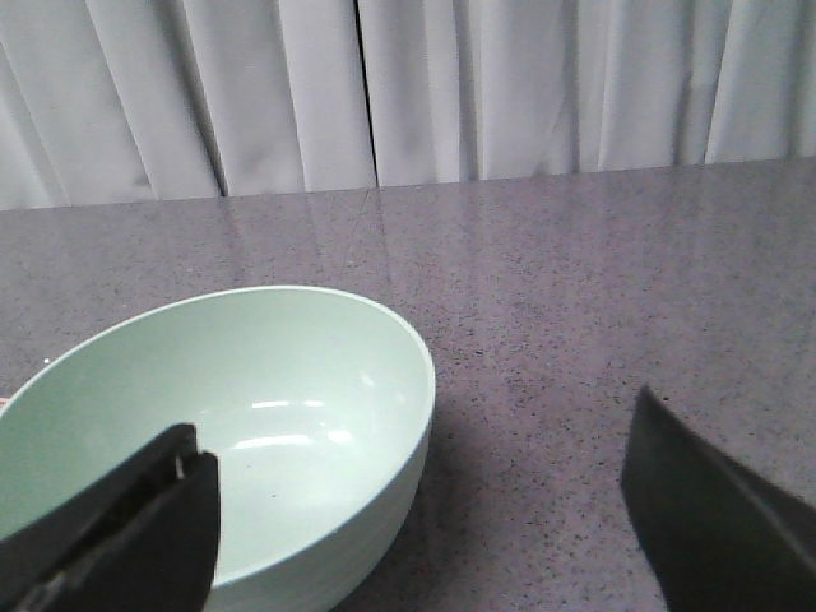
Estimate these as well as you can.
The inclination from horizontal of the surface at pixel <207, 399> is 68°.
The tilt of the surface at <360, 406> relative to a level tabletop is 68°.
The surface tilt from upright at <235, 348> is 13°.
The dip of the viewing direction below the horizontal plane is 31°.
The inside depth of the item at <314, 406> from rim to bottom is 0.09 m.
